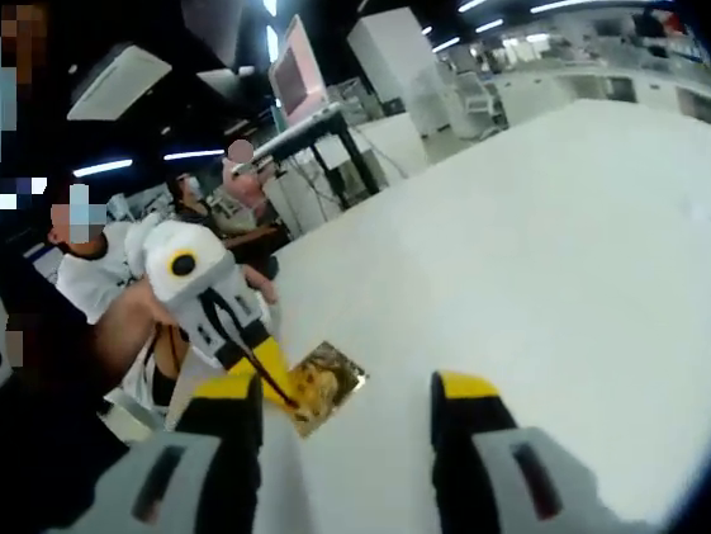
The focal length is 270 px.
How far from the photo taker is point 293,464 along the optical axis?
0.438ft

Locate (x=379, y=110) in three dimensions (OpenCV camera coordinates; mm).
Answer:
(473, -2874, 4310)

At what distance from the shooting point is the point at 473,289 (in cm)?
19.2

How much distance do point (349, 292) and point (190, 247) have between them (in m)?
0.156

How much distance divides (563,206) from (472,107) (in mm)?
3251

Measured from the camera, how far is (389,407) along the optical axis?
14.6 cm

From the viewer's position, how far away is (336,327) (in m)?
0.232

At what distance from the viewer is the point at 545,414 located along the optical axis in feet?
0.311

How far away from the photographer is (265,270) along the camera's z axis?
1.228 ft

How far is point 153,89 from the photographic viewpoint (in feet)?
6.752

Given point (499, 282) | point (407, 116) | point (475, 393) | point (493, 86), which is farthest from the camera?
point (493, 86)

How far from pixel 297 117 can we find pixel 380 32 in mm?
4225

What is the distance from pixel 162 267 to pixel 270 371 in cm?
11.8

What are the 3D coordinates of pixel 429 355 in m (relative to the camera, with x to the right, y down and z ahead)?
(0.049, 0.059, 0.165)

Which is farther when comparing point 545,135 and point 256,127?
point 256,127

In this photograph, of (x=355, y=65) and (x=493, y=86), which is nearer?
(x=493, y=86)

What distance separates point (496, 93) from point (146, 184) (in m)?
6.710

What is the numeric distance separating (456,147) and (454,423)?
340.3 cm

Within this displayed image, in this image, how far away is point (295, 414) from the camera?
0.556 feet

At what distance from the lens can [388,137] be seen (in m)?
1.743

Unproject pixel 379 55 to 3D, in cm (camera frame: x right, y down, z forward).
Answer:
(43.8, -342.7, 330.8)

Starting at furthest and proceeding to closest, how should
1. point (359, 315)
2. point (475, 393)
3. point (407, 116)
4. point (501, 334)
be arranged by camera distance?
point (407, 116), point (359, 315), point (501, 334), point (475, 393)

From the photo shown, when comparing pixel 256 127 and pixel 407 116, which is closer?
pixel 407 116
